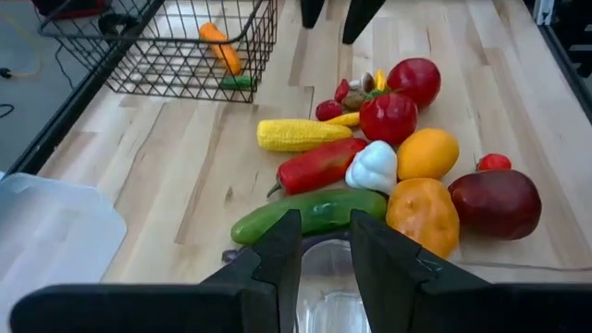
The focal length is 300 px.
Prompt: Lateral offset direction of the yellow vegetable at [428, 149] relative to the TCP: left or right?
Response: right

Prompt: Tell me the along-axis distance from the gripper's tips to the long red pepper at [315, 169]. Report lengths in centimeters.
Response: 22.3 cm

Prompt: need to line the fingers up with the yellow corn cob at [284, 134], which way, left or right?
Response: left

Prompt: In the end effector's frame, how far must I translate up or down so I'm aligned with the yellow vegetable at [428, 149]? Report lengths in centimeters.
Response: 3.3 cm down

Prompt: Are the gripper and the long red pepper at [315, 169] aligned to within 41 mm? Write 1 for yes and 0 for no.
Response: 0

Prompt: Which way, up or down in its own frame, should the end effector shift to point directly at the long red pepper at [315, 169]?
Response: down

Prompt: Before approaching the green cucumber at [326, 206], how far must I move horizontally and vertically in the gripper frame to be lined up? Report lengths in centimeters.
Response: 1.7 cm right; 8.4 cm down

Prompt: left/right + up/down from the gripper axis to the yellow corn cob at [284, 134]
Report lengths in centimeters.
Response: 2.8 cm left; 3.0 cm down

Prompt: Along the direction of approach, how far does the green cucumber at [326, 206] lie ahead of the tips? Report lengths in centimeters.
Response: 17.6 cm

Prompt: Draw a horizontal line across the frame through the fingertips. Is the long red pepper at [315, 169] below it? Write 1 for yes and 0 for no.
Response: 0

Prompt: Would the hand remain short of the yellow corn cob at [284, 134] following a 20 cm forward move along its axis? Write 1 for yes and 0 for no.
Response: 1

